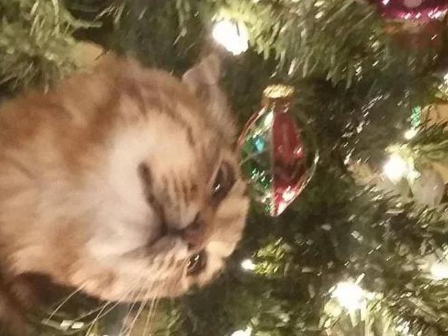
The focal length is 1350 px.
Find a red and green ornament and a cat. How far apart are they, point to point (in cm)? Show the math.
Red and green ornament: pixel (277, 151), depth ≈ 64.1 cm
Cat: pixel (38, 227), depth ≈ 66.2 cm
Gap across the image ≈ 11.9 cm
Depth gap = 66.2 − 64.1 = 2.1 cm
Distance = √(gap across the image² + depth gap²) = √(11.9² + 2.1²) = 12.1 cm
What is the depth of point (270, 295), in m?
0.696
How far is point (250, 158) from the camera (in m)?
0.649
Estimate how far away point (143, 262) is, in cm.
65.9
